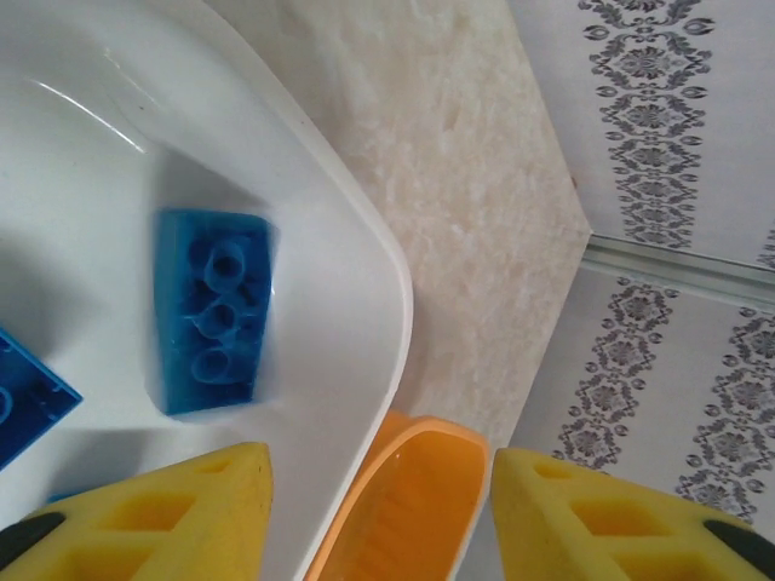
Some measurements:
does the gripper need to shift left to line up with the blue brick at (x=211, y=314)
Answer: yes
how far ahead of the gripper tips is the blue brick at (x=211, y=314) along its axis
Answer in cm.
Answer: 7.0 cm
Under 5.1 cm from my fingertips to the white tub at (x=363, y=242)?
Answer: no
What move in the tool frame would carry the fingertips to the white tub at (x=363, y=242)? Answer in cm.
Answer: 0.6 cm left, 2.1 cm up, 7.3 cm forward
